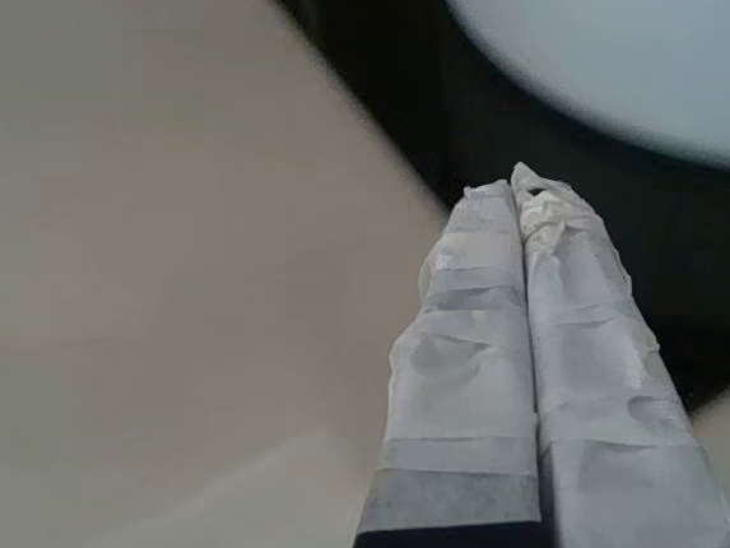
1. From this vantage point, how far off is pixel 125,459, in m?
0.295 m, roughly.
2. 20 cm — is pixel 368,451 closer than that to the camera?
no
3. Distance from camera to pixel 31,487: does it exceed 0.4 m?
no
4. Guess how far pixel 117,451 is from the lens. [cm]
Close to 29.7 cm.
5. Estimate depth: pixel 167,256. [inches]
It's about 13.4 in away.
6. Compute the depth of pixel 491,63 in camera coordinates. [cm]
Looks like 37.6 cm.
